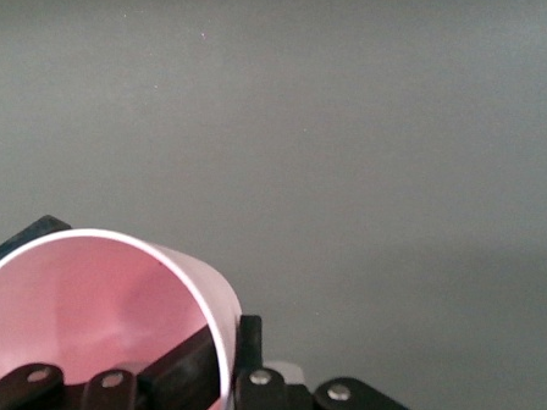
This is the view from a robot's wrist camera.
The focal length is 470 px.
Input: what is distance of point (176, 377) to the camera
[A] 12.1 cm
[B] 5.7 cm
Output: [A] 12.1 cm
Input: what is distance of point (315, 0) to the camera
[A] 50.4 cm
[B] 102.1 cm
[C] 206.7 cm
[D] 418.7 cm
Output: [A] 50.4 cm
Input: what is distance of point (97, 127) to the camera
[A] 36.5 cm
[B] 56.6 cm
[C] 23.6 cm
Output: [B] 56.6 cm
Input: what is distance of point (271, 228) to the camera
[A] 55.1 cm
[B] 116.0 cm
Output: [A] 55.1 cm
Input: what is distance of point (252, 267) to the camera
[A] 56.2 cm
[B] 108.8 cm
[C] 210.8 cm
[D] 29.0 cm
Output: [A] 56.2 cm
